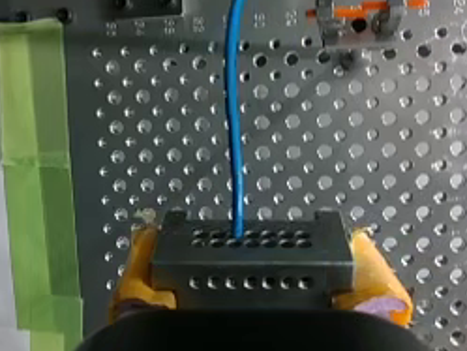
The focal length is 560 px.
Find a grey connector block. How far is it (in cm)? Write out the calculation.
Position in the image: (250, 248)
Edge pixels: (152, 259), (351, 259)
Size in pixels = 351 - 152 = 199 px
Real size ≈ 4.0 cm
Distance from the camera = focal length * real size / size in pixels = 560 * 4.0 / 199 = 11.3 cm
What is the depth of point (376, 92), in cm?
35.1
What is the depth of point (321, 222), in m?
0.13
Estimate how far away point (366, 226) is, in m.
0.36
